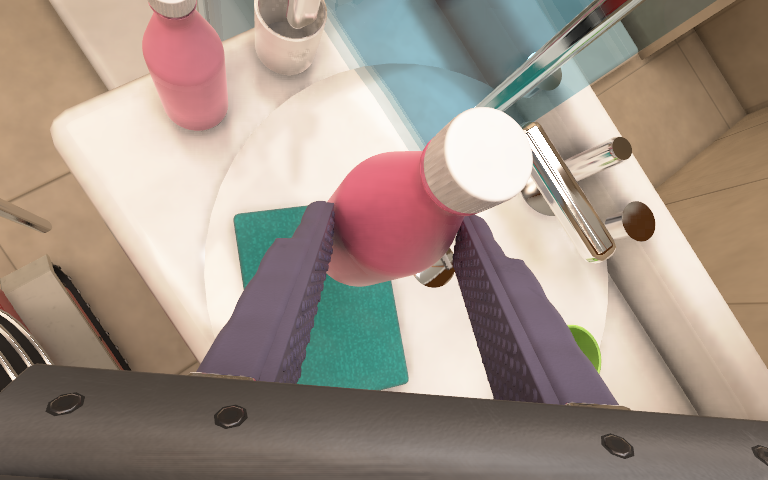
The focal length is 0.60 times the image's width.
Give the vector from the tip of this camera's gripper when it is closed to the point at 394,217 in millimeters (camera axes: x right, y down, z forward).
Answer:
(-1, -5, -40)

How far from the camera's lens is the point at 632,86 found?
183.9 centimetres

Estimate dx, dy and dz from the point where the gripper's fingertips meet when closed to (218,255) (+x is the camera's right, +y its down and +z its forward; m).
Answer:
(-0.169, 0.018, 0.255)

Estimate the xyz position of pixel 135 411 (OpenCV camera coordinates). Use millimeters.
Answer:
(-36, 25, 69)

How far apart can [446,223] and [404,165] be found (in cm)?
2.5

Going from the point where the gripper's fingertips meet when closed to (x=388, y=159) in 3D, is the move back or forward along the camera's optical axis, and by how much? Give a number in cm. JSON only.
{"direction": "back", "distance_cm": 2.7}

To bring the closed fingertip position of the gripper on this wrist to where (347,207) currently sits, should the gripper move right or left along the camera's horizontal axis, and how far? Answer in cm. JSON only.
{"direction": "left", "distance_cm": 2.0}

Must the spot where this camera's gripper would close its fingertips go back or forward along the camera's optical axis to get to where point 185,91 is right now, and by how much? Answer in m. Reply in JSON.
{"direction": "forward", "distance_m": 0.189}

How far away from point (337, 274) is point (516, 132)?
0.465 feet

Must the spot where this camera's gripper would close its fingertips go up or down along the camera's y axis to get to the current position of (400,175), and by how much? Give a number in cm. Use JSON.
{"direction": "up", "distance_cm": 2.0}

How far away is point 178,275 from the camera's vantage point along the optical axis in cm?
46.1

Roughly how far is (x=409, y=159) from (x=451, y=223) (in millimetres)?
27

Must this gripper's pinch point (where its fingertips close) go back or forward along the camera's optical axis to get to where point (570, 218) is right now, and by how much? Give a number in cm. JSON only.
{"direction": "forward", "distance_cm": 22.2}

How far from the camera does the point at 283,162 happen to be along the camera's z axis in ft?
1.615

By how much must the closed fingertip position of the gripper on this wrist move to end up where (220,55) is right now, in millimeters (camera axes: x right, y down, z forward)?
(-142, -152, 184)

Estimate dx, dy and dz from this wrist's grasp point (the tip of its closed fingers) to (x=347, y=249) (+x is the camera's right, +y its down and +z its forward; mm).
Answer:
(-20, 7, -8)

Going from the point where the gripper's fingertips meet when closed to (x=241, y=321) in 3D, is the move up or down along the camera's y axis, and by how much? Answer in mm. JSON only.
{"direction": "down", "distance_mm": 22}

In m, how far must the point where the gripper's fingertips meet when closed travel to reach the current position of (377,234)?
0.030

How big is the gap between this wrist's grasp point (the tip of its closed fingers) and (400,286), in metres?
0.305

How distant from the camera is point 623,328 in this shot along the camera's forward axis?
1.968 ft
